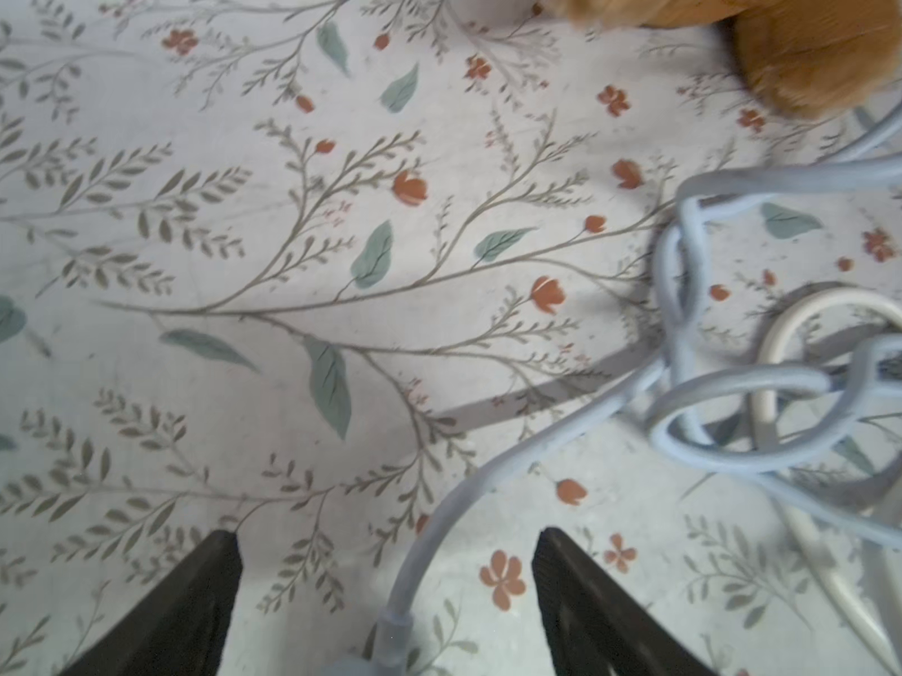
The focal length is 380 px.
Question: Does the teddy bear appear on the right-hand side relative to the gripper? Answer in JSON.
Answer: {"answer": true}

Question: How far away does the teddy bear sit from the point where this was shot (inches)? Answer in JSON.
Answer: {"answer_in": 6.6}

